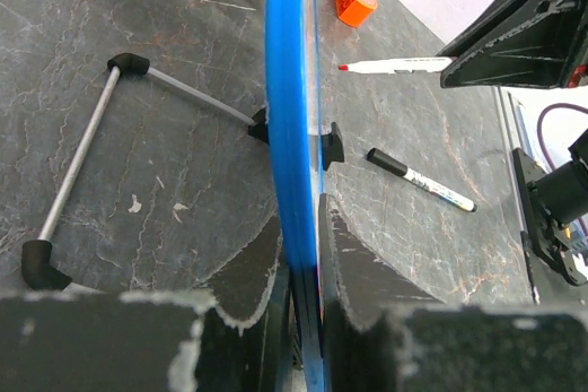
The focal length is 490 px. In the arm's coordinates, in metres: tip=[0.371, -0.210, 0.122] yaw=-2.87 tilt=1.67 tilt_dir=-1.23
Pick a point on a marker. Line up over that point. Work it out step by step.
Marker: pixel (378, 157)
Going straight down, the gripper lands at: (160, 341)
Offset right in the image ≈ 0.151 m
Offset up in the image ≈ 0.200 m
Image right, in the arm's axes = (cos(yaw), sin(yaw)) = (cos(-2.87), sin(-2.87)) = (-0.963, -0.268)
Image up, in the arm's axes = (-sin(yaw), cos(yaw)) = (0.268, -0.963)
Move = offset right × image right + offset up × image up = 0.151 × (-0.963, -0.268) + 0.200 × (0.268, -0.963) = (-0.092, -0.233) m
Goal = tip + move = (0.371, -0.210) + (-0.092, -0.233) = (0.279, -0.443) m
Length of the move = √((-0.092)² + (-0.233)²) = 0.251 m
Lined up to begin with (within 0.02 m)? 0.251 ≥ 0.02, so no
